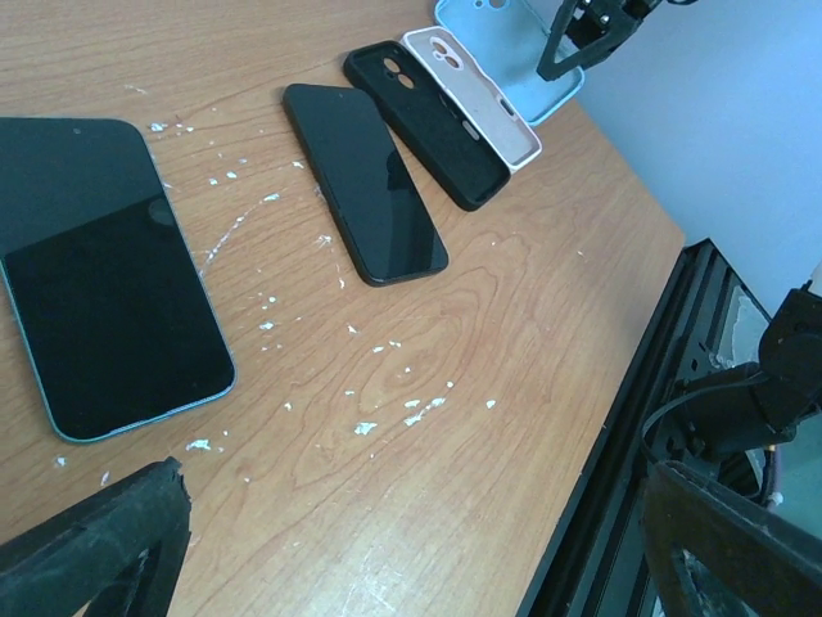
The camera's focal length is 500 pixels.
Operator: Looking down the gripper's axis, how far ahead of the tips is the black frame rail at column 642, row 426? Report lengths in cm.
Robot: About 23.1 cm
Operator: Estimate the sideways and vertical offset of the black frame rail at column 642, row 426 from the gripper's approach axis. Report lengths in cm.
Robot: Right 17.1 cm, then down 16.2 cm
